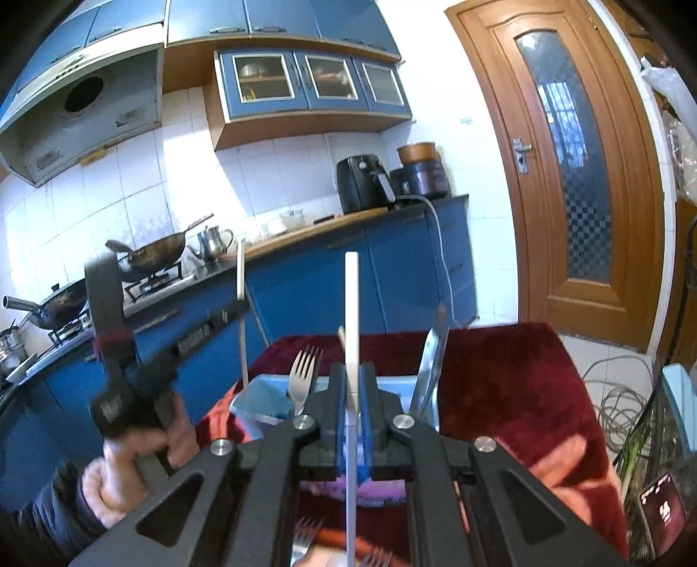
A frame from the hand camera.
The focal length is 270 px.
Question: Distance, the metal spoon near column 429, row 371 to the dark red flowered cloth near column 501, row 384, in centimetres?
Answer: 19 centimetres

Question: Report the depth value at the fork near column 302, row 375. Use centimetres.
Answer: 26 centimetres

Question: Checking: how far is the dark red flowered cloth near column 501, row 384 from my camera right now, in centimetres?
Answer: 31 centimetres

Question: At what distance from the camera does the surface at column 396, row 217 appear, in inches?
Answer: 42 inches

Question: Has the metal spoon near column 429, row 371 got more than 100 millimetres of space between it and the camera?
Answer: yes

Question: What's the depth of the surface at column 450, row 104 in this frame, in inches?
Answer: 44 inches

